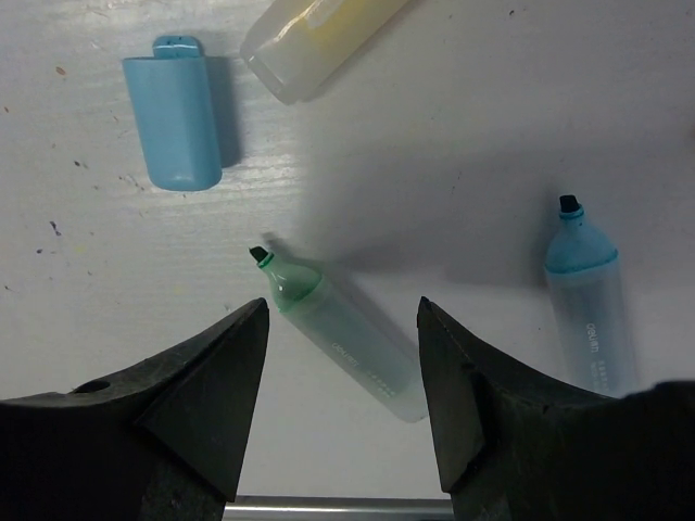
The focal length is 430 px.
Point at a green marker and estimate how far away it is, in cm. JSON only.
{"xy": [307, 299], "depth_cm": 16.0}
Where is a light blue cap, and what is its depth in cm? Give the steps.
Pixel: (167, 81)
Edge pixels: (158, 38), (192, 190)
Span in the image = sqrt((192 - 158)^2 + (190 - 38)^2) = 156 px
Physical span: about 4.7 cm
Distance = focal length * physical span / span in the image = 430 * 4.7 / 156 = 13.0 cm
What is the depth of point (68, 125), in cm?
14.7
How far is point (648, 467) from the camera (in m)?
0.036
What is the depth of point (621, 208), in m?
0.141
